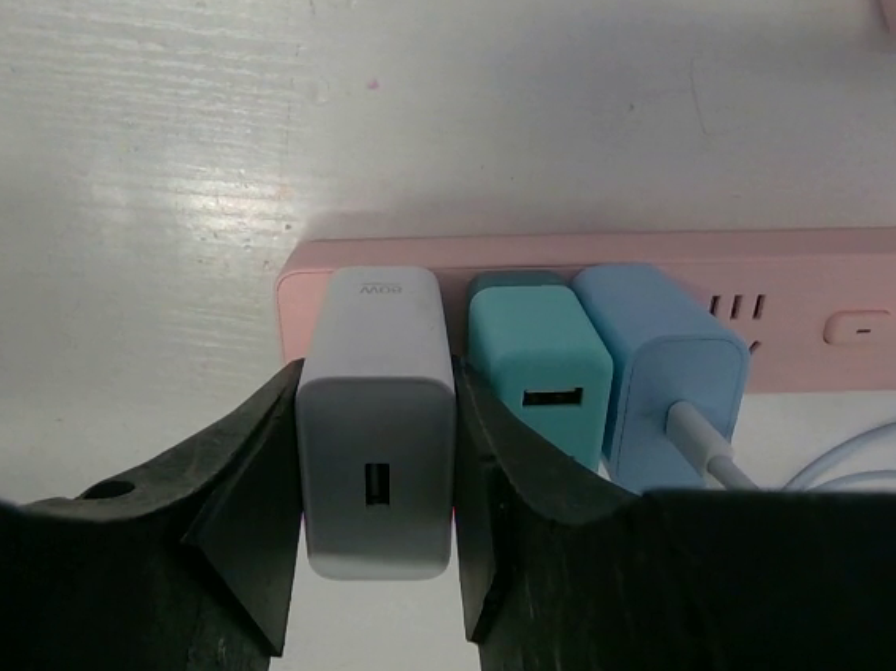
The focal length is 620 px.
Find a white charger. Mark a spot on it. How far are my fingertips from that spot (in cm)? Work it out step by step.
Where the fingertips would meet: at (379, 378), depth: about 14.9 cm
White charger: at (377, 391), depth: about 11.7 cm
Forward = object depth - fingertip depth = 11.7 - 14.9 = -3.2 cm
Right of the fingertips: about 0.1 cm
Down from the fingertips: about -0.1 cm
Total distance = sqrt(forward^2 + right^2 + down^2) = sqrt((-3.2)^2 + 0.1^2 + (-0.1)^2) = 3.2 cm
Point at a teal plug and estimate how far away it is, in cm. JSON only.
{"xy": [535, 344], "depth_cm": 13.3}
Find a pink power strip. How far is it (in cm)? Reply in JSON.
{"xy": [806, 295], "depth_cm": 16.9}
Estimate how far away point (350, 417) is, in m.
0.12
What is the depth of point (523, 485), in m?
0.08
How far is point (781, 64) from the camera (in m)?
0.17
